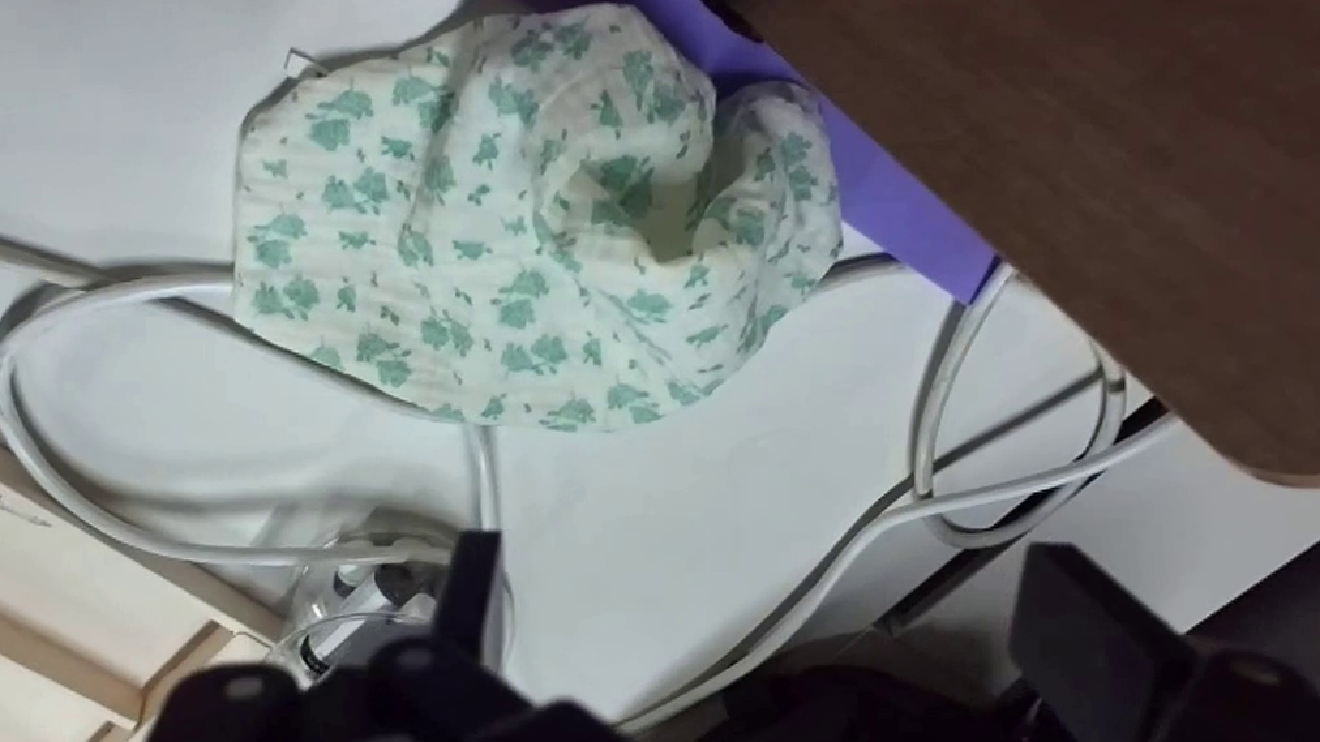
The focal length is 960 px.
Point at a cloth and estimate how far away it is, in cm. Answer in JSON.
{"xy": [476, 237], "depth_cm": 38.4}
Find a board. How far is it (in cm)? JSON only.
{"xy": [1247, 159], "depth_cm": 20.5}
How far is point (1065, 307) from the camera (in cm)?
22.4
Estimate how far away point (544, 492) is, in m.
0.481
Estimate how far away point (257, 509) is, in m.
0.472
